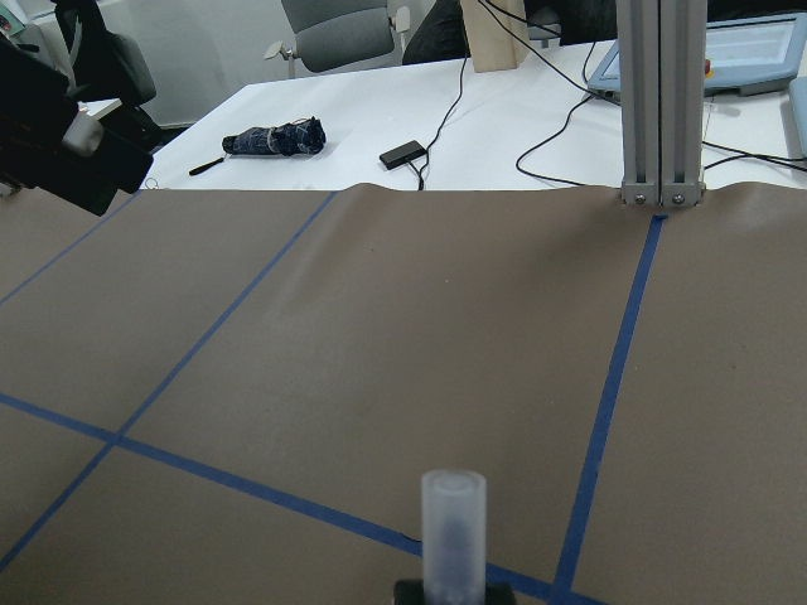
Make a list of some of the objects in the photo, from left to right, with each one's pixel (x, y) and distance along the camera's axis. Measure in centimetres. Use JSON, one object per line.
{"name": "dark blue rolled cloth", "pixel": [307, 136], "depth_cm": 112.4}
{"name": "gray office chair", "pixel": [329, 34], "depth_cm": 243.4}
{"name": "black power adapter", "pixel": [409, 151], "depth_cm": 101.2}
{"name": "cardboard piece", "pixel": [492, 48], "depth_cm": 117.4}
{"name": "gray office chair", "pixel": [547, 19], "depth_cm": 135.7}

